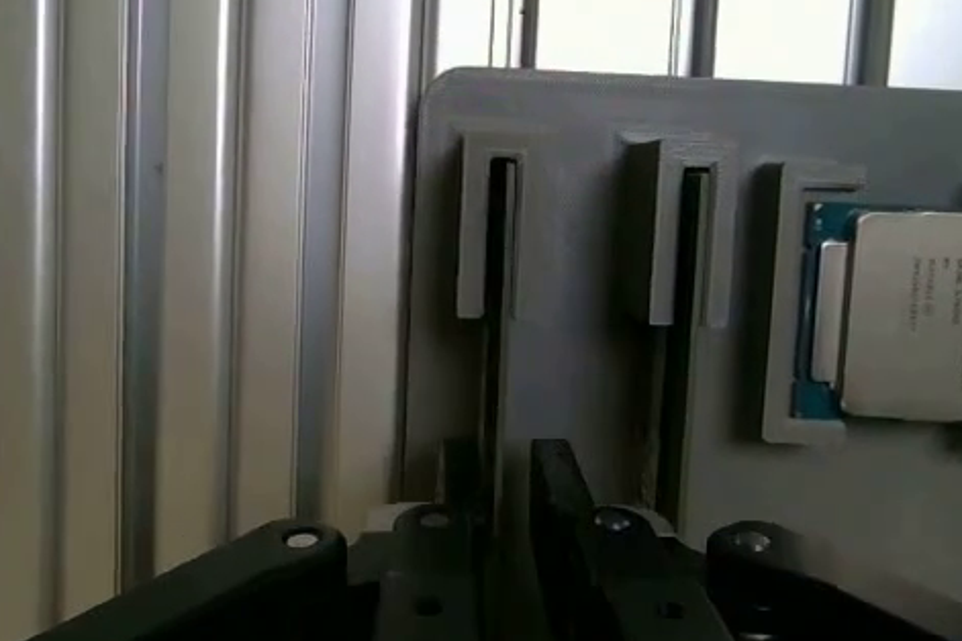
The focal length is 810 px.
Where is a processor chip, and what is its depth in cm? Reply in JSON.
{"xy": [942, 282], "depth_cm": 16.0}
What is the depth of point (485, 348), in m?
0.174
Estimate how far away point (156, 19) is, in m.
0.178
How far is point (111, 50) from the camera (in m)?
0.177
